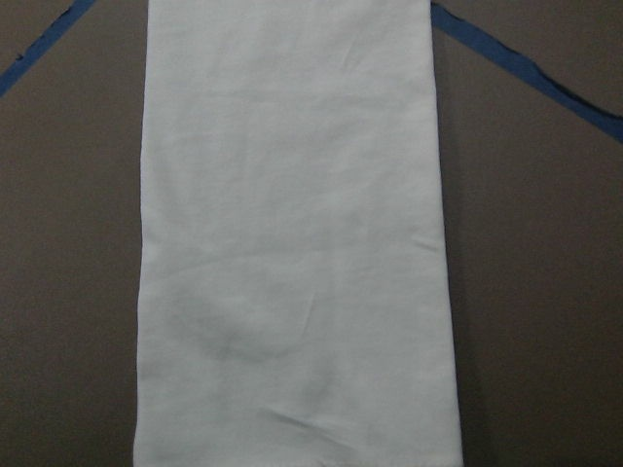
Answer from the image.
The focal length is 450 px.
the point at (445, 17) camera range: 0.194 m
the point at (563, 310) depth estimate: 0.161 m
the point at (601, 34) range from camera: 0.184 m
